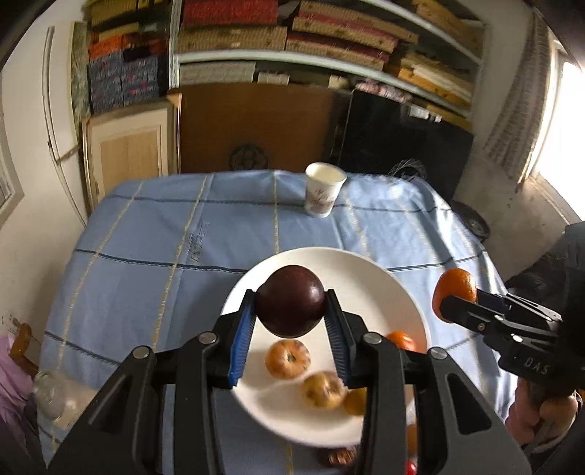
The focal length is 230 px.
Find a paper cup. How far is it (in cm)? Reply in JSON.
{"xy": [328, 187], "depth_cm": 37.3}
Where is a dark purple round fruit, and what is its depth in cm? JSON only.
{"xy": [291, 297], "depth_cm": 10.6}
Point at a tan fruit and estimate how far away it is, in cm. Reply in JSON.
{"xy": [287, 360], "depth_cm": 20.1}
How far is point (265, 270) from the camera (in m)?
0.29
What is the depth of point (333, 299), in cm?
11.0
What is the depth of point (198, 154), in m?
1.09
